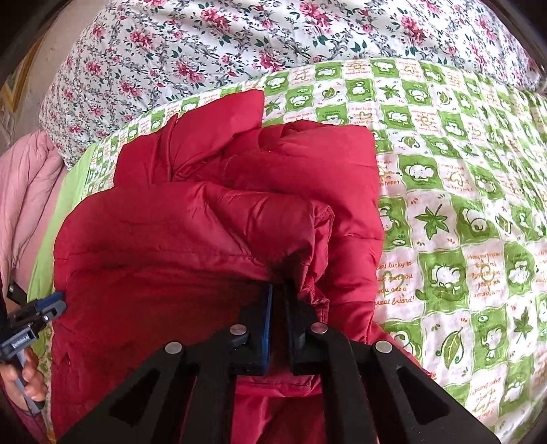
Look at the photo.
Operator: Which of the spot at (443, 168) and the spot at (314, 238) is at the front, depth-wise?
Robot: the spot at (314, 238)
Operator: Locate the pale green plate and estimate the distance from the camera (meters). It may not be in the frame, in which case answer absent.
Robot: absent
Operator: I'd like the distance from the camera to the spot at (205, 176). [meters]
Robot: 0.200m
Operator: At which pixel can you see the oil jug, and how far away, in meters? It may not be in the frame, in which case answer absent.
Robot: absent
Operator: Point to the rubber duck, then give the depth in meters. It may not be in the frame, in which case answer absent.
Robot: absent
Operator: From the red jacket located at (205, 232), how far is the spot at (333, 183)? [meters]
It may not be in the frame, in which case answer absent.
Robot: 0.079m
